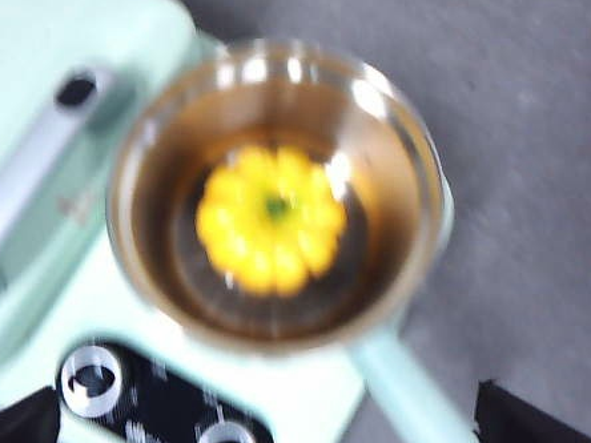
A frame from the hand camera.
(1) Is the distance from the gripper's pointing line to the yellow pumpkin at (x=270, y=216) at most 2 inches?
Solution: yes
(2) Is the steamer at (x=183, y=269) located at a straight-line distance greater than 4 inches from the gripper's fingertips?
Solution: yes
